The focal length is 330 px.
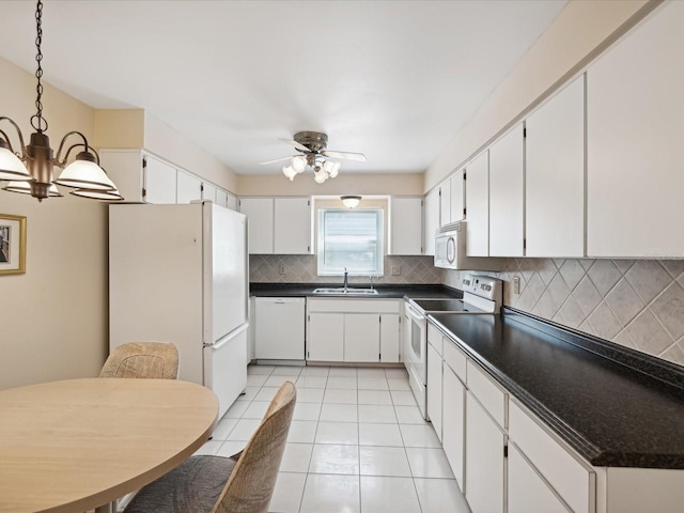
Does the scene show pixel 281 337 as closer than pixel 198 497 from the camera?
No

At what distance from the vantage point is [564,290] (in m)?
1.86

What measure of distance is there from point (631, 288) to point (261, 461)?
5.28 ft

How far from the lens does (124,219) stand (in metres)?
2.40

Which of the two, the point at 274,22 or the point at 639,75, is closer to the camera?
the point at 639,75

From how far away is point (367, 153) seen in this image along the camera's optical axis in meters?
3.36

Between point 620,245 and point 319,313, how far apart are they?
10.2ft

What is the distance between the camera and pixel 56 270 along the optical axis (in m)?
2.06

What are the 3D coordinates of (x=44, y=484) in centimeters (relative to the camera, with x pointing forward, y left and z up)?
(87, 78, -60)

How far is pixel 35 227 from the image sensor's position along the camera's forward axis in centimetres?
194

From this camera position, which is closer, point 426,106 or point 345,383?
point 426,106

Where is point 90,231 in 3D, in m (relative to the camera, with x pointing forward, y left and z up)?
(2.33, 1.76, 0.18)

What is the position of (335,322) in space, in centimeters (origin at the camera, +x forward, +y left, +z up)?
(388, 8, -77)

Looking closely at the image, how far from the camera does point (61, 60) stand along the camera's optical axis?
1796mm

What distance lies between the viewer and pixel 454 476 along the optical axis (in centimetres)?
198

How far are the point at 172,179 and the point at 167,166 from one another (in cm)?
12

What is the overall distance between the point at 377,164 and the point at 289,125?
1398mm

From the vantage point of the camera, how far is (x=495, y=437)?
1.35m

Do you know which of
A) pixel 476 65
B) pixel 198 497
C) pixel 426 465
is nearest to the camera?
pixel 198 497

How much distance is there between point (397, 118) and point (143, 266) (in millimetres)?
2164

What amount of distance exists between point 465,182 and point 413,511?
7.27 feet

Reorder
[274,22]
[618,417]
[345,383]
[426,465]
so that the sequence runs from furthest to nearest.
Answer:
[345,383]
[426,465]
[274,22]
[618,417]

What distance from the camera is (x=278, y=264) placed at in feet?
14.7
